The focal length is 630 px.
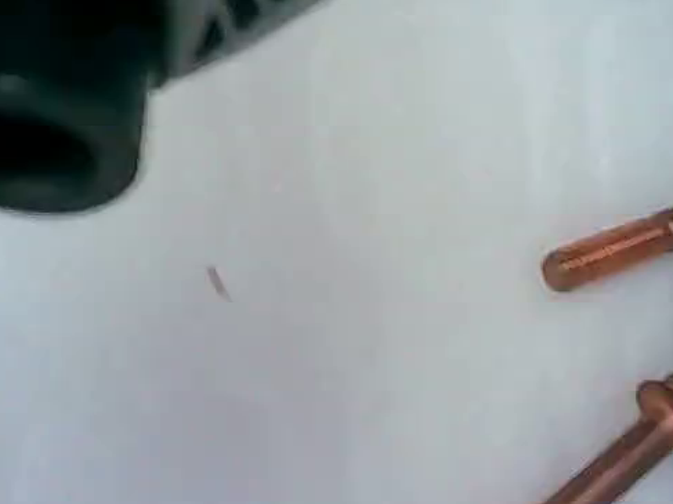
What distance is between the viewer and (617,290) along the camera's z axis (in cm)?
23.9

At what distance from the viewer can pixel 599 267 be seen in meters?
0.227

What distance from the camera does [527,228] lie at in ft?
0.809

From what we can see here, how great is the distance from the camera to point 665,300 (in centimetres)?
23.6

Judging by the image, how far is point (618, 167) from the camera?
24.0 centimetres

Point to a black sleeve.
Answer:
(20, 129)

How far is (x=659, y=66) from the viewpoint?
0.237m

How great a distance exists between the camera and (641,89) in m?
0.239

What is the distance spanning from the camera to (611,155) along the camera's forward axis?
0.240 metres
